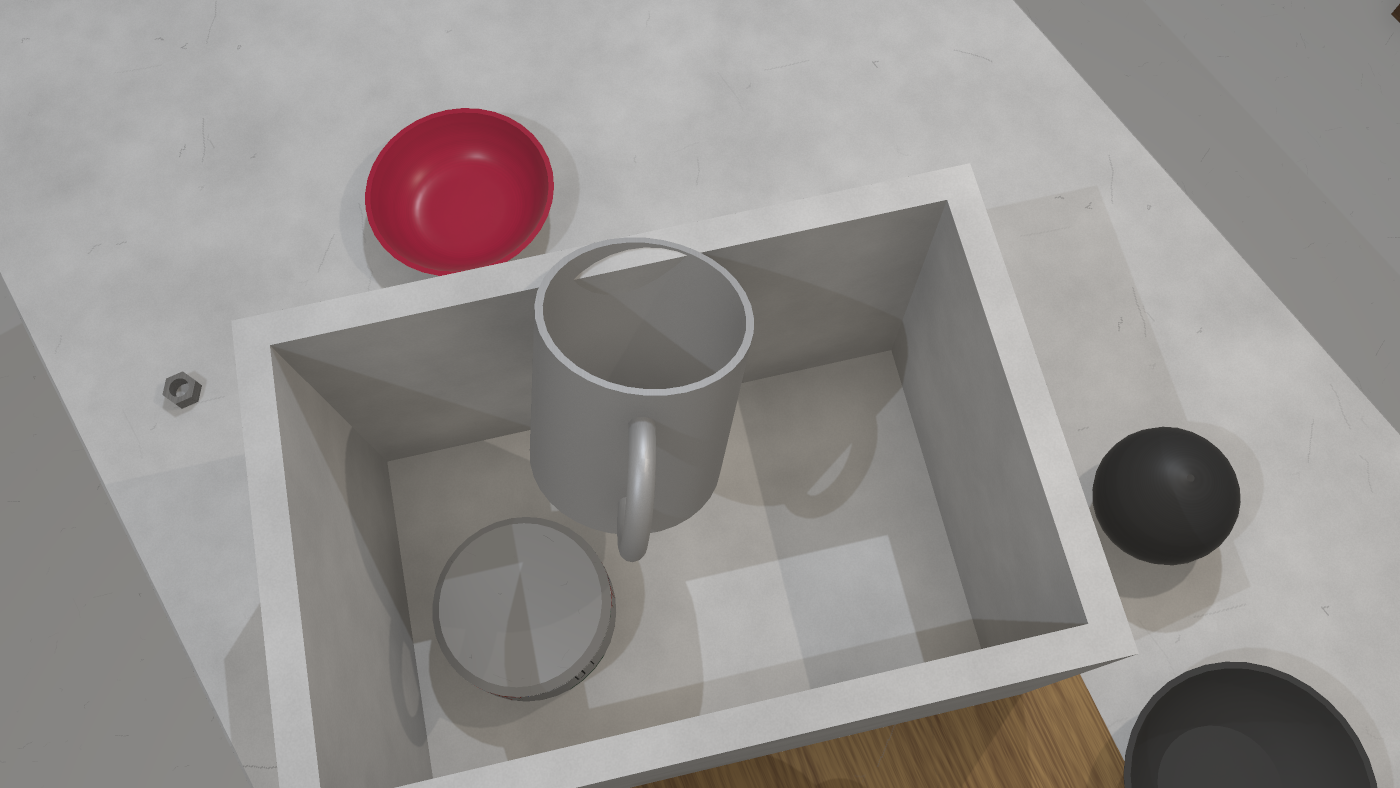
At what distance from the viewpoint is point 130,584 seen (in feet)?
4.923

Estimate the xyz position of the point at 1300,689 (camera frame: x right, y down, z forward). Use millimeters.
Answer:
(273, 134, 533)

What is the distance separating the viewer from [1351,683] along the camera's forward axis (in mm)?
570

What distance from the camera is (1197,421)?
2.016 ft

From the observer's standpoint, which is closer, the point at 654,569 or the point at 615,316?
the point at 615,316

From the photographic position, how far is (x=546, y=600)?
0.552 m

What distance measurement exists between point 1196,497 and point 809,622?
190 mm

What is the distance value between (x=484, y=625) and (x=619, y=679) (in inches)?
2.89

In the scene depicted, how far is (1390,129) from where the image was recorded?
1.677 meters

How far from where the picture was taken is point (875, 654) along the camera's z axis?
57.5 cm

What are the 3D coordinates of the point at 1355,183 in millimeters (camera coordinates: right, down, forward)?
(923, -296, 1651)

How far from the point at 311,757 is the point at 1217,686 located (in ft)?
1.324

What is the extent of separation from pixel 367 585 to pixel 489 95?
1.019 ft

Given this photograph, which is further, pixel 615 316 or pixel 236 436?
pixel 236 436

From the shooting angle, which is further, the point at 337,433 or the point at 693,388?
the point at 337,433

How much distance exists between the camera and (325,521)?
477 millimetres

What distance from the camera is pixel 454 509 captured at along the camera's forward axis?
23.76 inches
